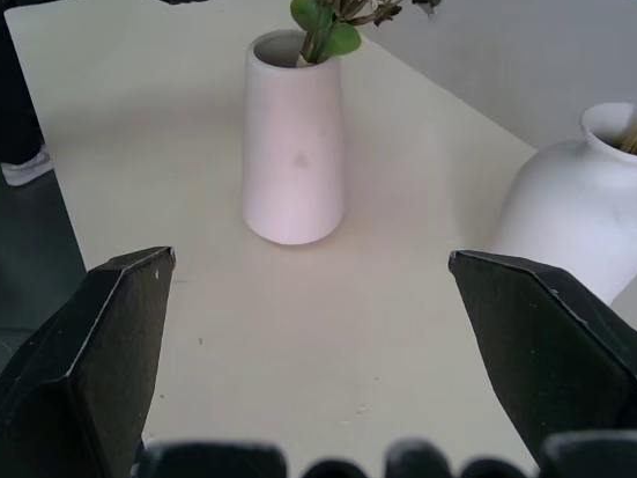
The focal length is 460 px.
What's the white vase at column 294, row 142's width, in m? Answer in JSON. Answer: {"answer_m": 0.068}
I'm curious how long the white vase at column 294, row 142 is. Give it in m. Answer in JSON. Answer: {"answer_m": 0.148}
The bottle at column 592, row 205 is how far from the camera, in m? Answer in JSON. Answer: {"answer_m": 0.221}
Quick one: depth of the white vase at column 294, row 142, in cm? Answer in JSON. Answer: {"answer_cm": 28.8}
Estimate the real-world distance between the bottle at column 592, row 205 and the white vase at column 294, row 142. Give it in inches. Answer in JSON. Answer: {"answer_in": 6.4}
